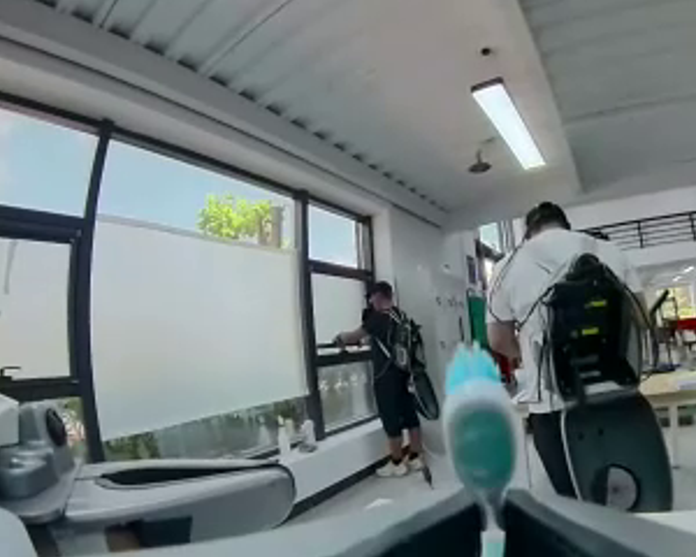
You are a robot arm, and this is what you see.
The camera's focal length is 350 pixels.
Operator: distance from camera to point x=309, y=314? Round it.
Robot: From where the picture was taken, point x=309, y=314 is about 123 inches away.
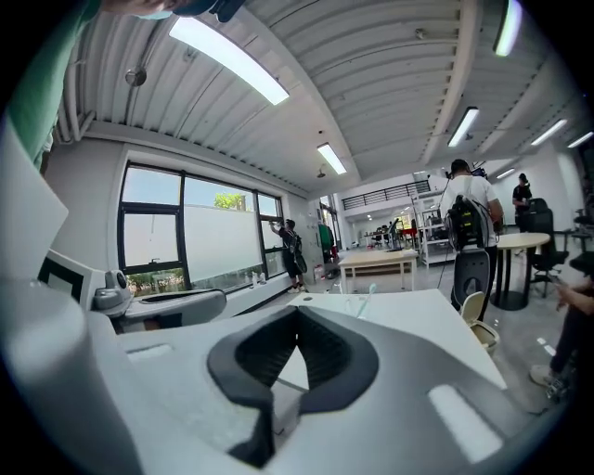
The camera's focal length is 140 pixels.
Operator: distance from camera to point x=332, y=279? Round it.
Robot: From where the picture was taken, point x=332, y=279 is about 140 inches away.
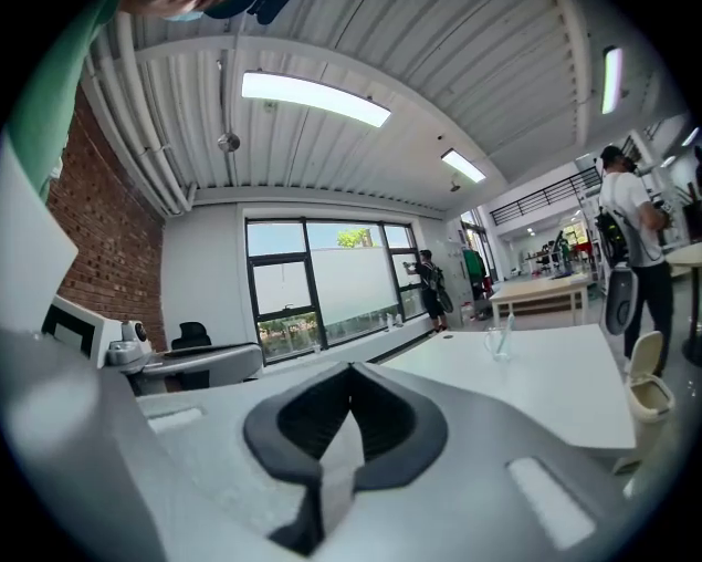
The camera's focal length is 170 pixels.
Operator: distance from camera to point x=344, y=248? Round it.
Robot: From where the picture was taken, point x=344, y=248 is about 116 inches away.
